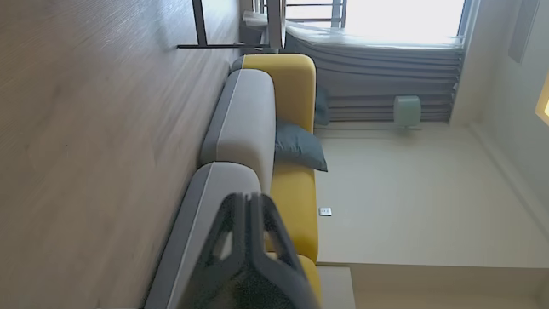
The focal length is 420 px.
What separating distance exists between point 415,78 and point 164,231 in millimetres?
3015

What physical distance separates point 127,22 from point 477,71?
3375 millimetres

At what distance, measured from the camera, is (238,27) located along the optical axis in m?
3.56

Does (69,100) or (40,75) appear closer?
(40,75)

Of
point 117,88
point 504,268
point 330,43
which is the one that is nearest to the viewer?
point 117,88

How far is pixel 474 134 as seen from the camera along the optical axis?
3.95 m

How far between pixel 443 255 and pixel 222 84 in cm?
181.6

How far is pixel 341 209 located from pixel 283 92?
38.02 inches

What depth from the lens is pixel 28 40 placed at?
0.78 metres

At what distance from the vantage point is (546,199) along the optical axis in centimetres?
292.4

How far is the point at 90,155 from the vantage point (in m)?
1.02

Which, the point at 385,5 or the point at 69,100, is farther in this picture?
the point at 385,5

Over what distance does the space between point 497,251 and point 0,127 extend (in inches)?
113.19

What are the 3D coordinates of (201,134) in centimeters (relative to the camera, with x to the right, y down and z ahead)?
(-39.2, -10.9, 216.4)

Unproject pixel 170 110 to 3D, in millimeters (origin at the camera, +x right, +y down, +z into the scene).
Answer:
(-426, -181, 1665)

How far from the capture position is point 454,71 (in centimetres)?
381.2

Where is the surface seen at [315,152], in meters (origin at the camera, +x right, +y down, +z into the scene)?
(0.279, -0.014, 2.962)

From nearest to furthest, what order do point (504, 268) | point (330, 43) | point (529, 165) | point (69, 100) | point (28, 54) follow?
point (28, 54) < point (69, 100) < point (504, 268) < point (529, 165) < point (330, 43)

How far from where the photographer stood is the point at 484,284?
2698mm

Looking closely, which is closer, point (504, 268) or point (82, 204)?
point (82, 204)

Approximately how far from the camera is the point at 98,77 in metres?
1.06

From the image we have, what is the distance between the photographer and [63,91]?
0.90 meters

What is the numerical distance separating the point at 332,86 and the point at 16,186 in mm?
3417
